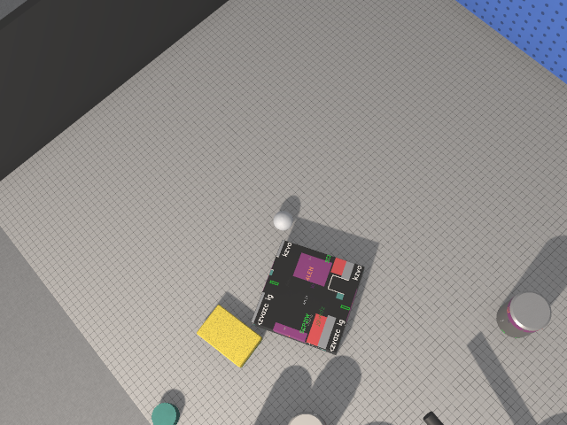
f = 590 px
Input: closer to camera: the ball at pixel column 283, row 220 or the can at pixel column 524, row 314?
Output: The can
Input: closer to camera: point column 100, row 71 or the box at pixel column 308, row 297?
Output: The box at pixel column 308, row 297
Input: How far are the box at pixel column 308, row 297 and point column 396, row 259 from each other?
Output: 21.0 centimeters
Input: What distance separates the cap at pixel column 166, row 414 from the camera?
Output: 116.0 centimeters
